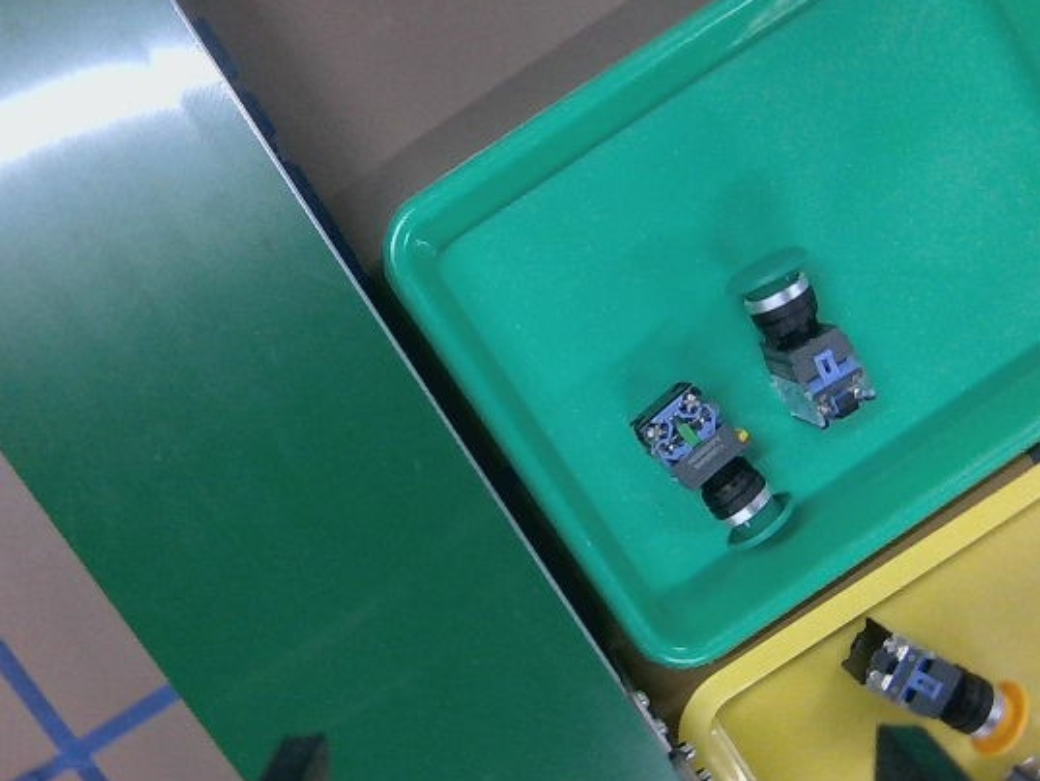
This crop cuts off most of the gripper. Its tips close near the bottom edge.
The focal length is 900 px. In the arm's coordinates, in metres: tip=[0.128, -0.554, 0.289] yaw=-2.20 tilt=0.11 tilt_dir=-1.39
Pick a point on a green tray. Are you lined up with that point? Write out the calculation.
Green tray: pixel (926, 126)
Spot straight below the gripper: (519, 548)
Error right in the image ≈ 0.209 m
Error up in the image ≈ 0.193 m
Image right, in the arm's axes = (cos(yaw), sin(yaw)) = (cos(-2.20), sin(-2.20)) = (-0.589, -0.808)
Image up, in the arm's axes = (-sin(yaw), cos(yaw)) = (0.808, -0.589)
Move = error right × image right + error up × image up = 0.209 × (-0.589, -0.808) + 0.193 × (0.808, -0.589) = (0.033, -0.283) m
New position = tip + move = (0.128, -0.554) + (0.033, -0.283) = (0.161, -0.837) m
Distance to move = √(0.033² + (-0.283)²) = 0.285 m
Lined up (within 0.02 m)? 0.285 ≥ 0.02, so no
